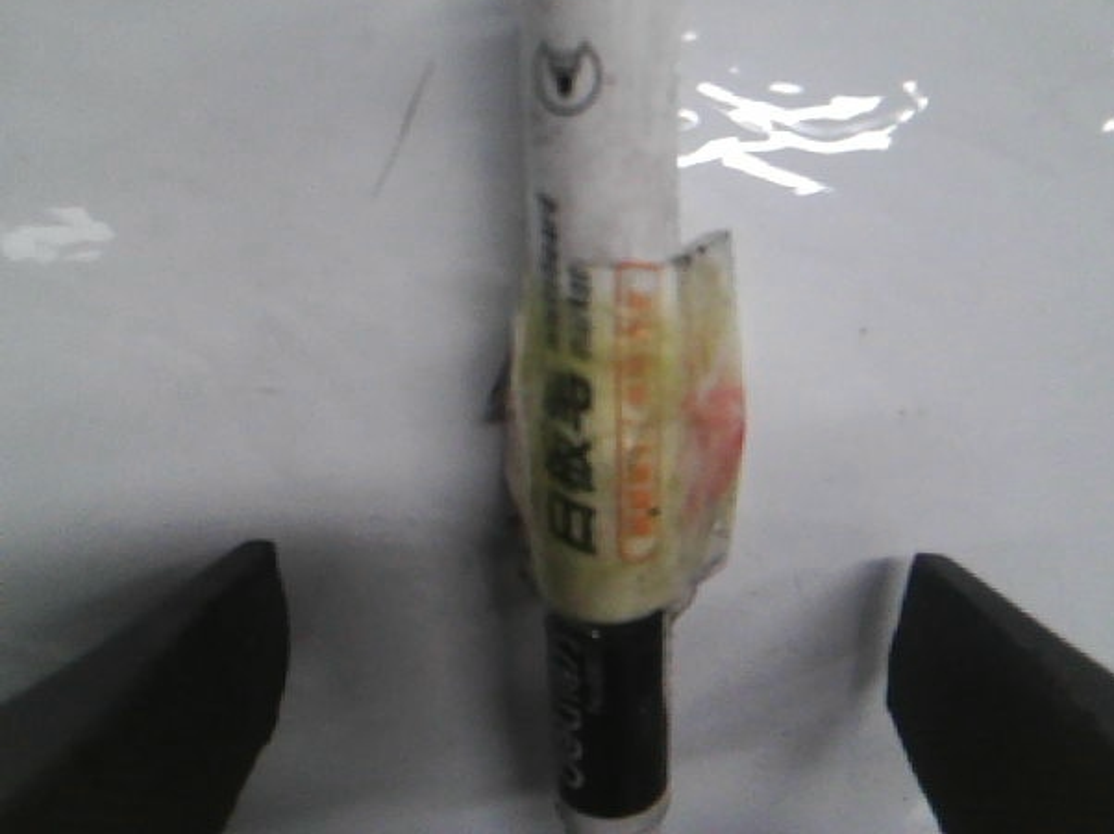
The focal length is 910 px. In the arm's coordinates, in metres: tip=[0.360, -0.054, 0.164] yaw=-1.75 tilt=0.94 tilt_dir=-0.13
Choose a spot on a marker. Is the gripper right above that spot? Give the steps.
Marker: pixel (626, 398)
Going straight down, the gripper lands at: (589, 612)
Gap right in the picture ≈ 0.004 m
Gap up in the picture ≈ 0.009 m
Picture right, in the arm's axes = (cos(yaw), sin(yaw)) = (cos(-1.75), sin(-1.75)) = (-0.178, -0.984)
Picture up, in the arm's axes = (-sin(yaw), cos(yaw)) = (0.984, -0.178)
Move = gap right * picture right + gap up * picture up = 0.004 * (-0.178, -0.984) + 0.009 * (0.984, -0.178) = (0.008, -0.006) m
New position = tip + move = (0.360, -0.054) + (0.008, -0.006) = (0.368, -0.060) m
Length of the move = sqrt(0.008^2 + (-0.006)^2) = 0.010 m
Lined up (within 0.02 m)? 0.010 < 0.02, so yes
